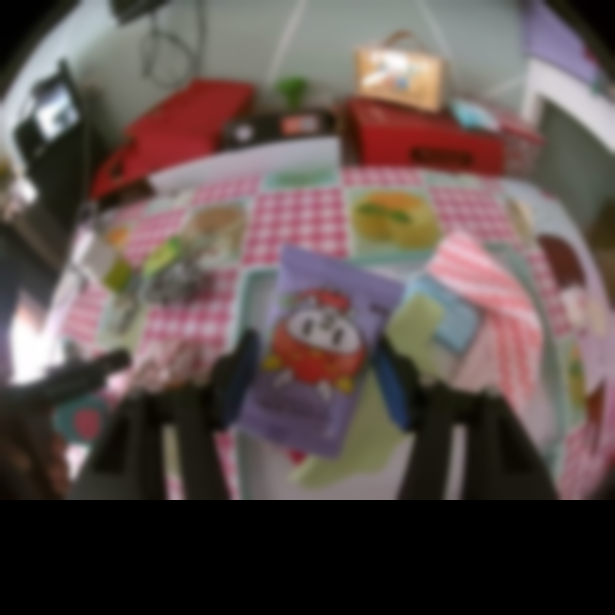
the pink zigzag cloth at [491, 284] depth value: 167 mm.
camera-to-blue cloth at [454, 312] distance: 180 mm.
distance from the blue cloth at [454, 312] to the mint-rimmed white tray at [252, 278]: 191 mm.
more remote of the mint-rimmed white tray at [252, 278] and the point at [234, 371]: The mint-rimmed white tray at [252, 278].
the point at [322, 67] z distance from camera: 456 mm.
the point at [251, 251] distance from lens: 279 mm.
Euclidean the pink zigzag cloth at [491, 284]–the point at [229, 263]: 283 mm.
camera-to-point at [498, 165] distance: 365 mm.
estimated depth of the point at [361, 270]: 110 mm.
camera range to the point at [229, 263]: 274 mm.
